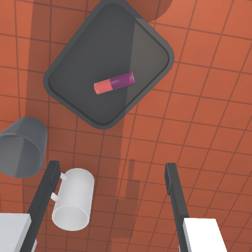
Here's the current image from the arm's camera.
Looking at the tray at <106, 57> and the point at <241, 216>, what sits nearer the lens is the tray at <106, 57>.
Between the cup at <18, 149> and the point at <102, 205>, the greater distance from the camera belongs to the point at <102, 205>.
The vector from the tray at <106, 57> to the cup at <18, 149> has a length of 9.2 in.
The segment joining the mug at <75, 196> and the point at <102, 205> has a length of 5.4 in.
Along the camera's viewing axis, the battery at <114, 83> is 15.9 in out.
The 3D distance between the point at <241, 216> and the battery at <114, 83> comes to 17.3 in.
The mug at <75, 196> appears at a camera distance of 17.6 in.
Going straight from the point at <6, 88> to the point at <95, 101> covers 6.0 in.
